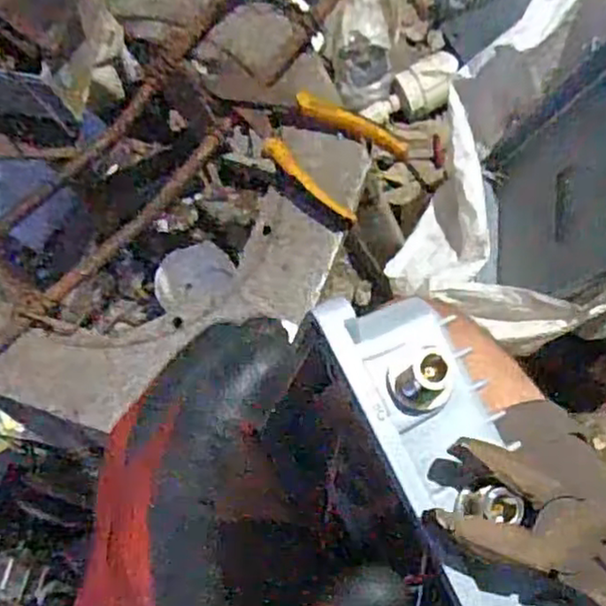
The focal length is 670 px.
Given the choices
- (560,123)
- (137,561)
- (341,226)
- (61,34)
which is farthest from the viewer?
(560,123)

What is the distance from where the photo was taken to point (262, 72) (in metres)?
0.621

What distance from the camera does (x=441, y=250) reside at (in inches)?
28.52

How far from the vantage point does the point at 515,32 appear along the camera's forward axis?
2.205 ft

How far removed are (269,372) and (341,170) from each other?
0.431 meters

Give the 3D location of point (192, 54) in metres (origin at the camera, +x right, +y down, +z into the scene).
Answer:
(-0.084, -0.195, 0.642)

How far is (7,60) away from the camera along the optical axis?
24.34 inches

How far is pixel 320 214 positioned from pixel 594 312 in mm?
259

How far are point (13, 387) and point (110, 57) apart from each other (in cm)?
28.8

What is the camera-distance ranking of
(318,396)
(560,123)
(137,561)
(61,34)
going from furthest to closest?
1. (560,123)
2. (61,34)
3. (318,396)
4. (137,561)

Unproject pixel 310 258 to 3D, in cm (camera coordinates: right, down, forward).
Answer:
(1.0, -3.0, 56.3)

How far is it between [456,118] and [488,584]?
1.880 feet

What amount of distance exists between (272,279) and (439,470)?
1.205ft

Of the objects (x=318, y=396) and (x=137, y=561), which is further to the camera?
(x=318, y=396)

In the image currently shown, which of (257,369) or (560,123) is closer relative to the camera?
(257,369)

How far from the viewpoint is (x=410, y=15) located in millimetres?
1068

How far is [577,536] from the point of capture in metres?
0.189

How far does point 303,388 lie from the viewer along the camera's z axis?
197 mm

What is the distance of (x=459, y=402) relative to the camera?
0.728 ft

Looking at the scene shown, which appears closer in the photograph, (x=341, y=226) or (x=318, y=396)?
(x=318, y=396)

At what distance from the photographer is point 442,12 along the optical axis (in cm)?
102.3

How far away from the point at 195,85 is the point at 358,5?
17.72 inches

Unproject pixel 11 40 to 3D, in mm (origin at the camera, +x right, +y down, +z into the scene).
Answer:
(-210, -185, 605)
